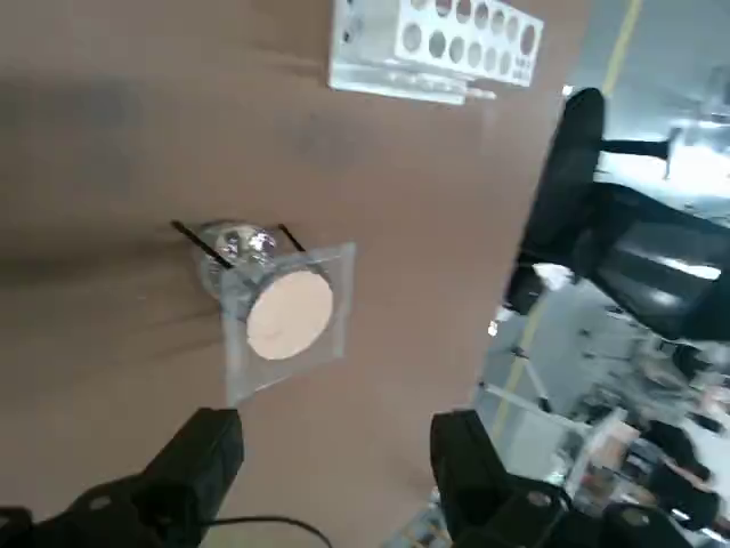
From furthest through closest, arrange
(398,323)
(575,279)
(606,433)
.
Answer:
(606,433), (575,279), (398,323)

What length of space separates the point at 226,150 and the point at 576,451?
2.726 metres

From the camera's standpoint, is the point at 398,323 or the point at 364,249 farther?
the point at 398,323

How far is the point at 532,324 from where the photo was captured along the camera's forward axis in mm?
3217

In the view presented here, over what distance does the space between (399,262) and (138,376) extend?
0.364 metres

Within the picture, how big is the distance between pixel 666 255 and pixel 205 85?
1715 millimetres

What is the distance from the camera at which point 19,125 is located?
0.308 m

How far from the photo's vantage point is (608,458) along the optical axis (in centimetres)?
253.5

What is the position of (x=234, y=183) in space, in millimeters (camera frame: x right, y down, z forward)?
(-131, -93, 429)

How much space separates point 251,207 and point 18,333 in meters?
0.225

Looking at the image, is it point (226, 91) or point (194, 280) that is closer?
point (226, 91)

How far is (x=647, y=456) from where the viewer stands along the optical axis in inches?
97.98

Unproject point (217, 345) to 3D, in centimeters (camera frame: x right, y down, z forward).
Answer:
(-16.9, 7.4, 49.1)

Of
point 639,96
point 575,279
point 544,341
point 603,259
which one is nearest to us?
point 575,279

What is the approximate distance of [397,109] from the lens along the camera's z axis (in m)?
0.526

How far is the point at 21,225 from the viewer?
330 mm

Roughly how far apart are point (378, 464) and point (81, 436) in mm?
549

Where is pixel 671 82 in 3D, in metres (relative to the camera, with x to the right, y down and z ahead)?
(2.089, -1.353, 3.018)

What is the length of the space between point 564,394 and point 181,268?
4655 mm

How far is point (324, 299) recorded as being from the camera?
39.0cm

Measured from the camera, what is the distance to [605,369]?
4340 millimetres

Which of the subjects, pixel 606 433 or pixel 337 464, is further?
pixel 606 433

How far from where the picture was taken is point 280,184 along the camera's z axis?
46.3 cm
